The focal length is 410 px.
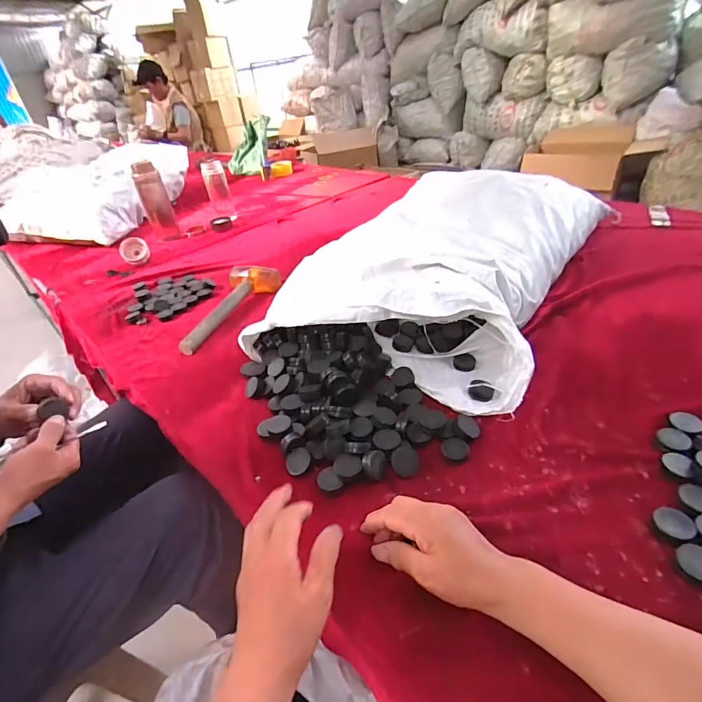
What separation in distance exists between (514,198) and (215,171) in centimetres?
92.7

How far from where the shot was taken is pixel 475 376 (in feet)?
1.96

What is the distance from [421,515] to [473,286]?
1.082 ft

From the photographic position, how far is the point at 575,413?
1.710 ft

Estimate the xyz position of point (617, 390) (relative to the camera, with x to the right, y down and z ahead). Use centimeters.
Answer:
(33.3, 4.9, 50.7)

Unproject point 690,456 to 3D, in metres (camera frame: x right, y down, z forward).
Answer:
(0.365, 0.113, 0.436)

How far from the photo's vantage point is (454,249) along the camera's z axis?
0.77 meters

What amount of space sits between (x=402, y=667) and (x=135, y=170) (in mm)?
1309

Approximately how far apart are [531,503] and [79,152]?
2.81 meters

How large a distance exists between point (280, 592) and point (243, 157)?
6.115ft

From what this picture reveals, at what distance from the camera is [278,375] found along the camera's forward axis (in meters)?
0.61

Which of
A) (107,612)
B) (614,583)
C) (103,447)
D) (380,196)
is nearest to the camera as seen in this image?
(614,583)

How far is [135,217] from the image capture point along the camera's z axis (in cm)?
136.0

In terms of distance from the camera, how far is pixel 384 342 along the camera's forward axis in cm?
65.8

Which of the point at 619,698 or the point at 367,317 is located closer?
the point at 619,698

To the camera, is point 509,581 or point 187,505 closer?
point 509,581

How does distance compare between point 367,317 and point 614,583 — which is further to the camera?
point 367,317

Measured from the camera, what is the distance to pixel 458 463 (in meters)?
0.48

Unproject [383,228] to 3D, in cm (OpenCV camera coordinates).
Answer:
(7.4, -27.8, 91.8)

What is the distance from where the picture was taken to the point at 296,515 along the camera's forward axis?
0.35 meters

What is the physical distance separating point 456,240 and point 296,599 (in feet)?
2.21

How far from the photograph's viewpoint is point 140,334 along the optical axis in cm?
83.4

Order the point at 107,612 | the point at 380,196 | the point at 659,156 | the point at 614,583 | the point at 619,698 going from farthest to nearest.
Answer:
the point at 659,156 → the point at 380,196 → the point at 107,612 → the point at 614,583 → the point at 619,698
